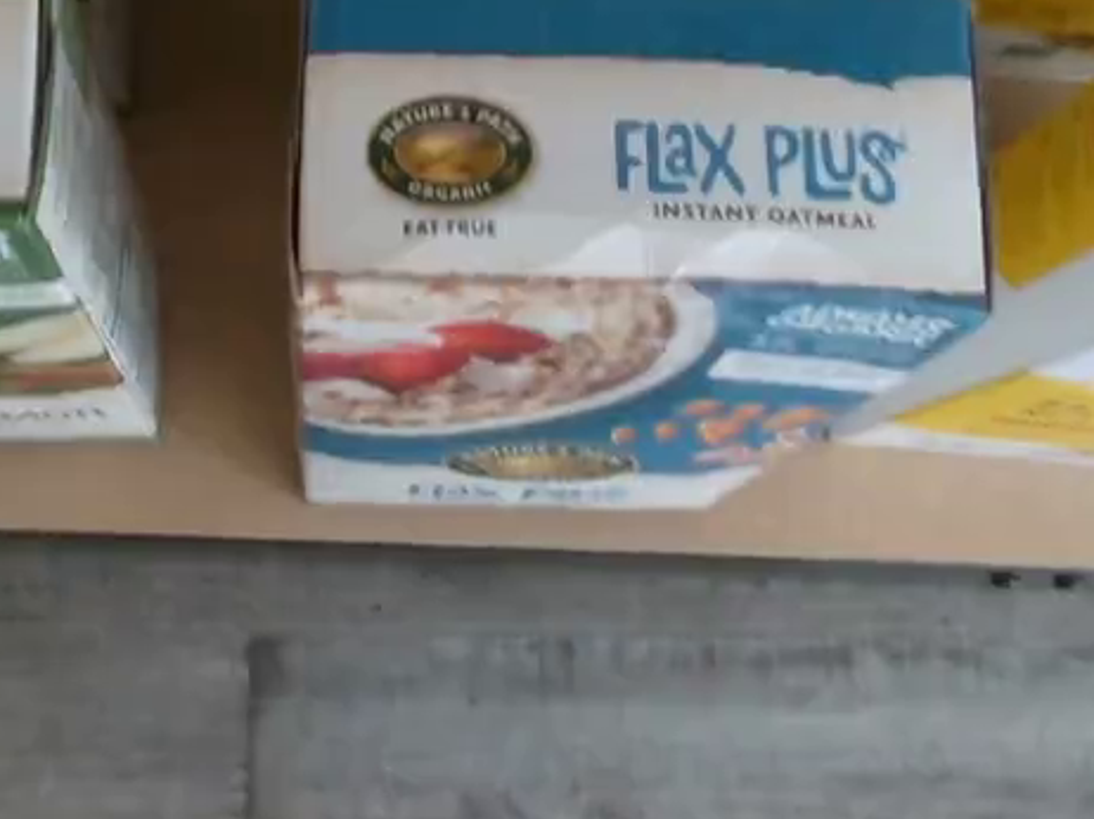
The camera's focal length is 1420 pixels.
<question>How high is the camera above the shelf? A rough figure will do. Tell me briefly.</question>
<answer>It's 45 centimetres up.</answer>
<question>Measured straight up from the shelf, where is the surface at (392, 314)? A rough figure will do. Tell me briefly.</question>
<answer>Its height is 19 centimetres.</answer>
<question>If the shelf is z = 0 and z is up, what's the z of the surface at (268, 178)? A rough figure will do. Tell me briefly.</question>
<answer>It's 0 centimetres up.</answer>
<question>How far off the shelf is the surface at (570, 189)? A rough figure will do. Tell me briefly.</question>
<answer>Its height is 21 centimetres.</answer>
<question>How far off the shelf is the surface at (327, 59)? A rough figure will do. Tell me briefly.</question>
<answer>Its height is 20 centimetres.</answer>
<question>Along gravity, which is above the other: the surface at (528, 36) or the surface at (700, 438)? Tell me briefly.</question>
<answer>The surface at (528, 36) is higher.</answer>
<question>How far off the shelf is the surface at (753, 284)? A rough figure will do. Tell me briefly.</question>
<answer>It's 20 centimetres up.</answer>
